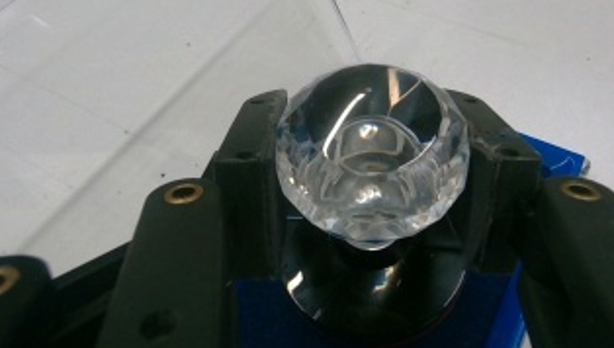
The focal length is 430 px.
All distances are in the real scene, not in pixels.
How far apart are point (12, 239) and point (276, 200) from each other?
12.6 centimetres

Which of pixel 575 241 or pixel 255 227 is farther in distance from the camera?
pixel 255 227

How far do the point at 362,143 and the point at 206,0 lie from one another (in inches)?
6.65

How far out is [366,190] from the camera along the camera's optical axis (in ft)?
0.277

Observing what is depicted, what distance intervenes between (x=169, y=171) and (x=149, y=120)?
29 millimetres

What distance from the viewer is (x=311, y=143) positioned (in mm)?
91

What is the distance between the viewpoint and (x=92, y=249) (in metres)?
0.156

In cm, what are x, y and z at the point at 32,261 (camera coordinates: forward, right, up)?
(6.6, -4.0, -1.3)

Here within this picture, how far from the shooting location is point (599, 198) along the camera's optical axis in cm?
6.9

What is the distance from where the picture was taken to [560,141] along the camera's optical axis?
0.153 metres

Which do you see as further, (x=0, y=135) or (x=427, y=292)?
(x=0, y=135)

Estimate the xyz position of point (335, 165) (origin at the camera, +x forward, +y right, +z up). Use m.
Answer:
(0.088, 0.006, 0.002)

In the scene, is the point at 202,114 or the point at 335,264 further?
the point at 202,114

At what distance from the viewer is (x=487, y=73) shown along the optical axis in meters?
0.174

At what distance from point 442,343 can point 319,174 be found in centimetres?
6.0

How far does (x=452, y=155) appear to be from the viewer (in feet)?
0.276

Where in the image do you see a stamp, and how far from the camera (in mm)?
[372, 149], 89 mm

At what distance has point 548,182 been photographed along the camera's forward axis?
0.074 meters
